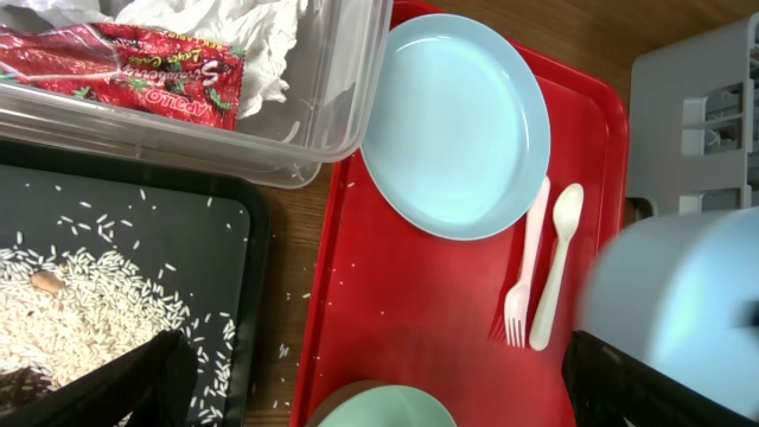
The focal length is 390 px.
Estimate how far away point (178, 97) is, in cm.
22.9
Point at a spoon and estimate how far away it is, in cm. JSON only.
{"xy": [567, 208], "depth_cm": 36.2}
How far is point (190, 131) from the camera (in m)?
0.166
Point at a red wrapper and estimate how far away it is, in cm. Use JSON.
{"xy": [157, 71], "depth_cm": 21.8}
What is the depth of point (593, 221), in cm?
38.7
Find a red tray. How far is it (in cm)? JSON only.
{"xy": [412, 286], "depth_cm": 31.0}
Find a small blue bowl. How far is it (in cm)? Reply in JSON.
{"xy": [457, 147], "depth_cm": 32.9}
